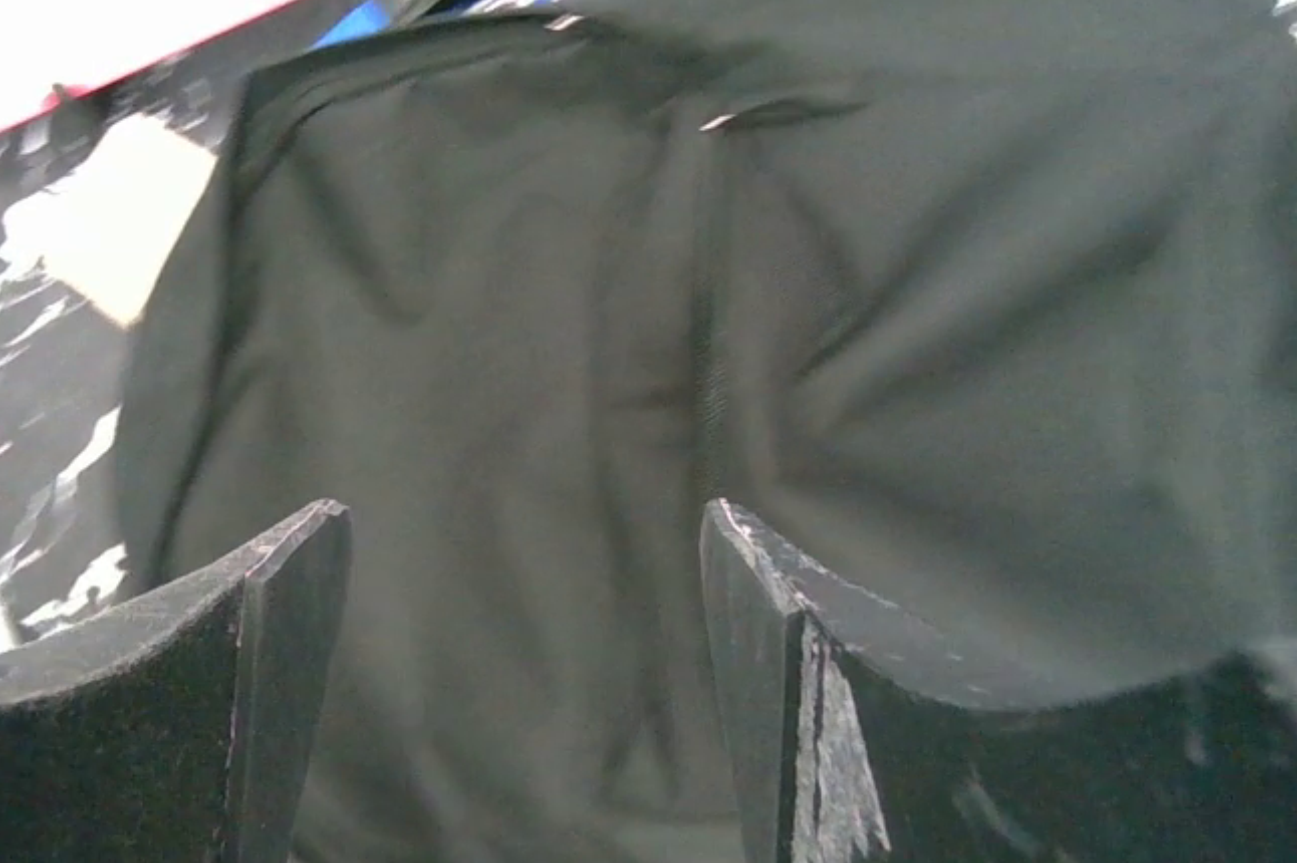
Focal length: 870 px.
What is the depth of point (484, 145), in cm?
31.5
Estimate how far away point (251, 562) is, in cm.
10.9
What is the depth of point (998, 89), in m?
0.261
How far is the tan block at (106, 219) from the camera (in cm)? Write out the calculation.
Actual size ≈ 8.9 cm
Edges: (63, 283), (168, 128)
Size in the image = sqrt((168 - 63)^2 + (283 - 128)^2) = 187 px
Distance = focal length * actual size / size in the image = 870 * 8.9 / 187 = 41.4 cm
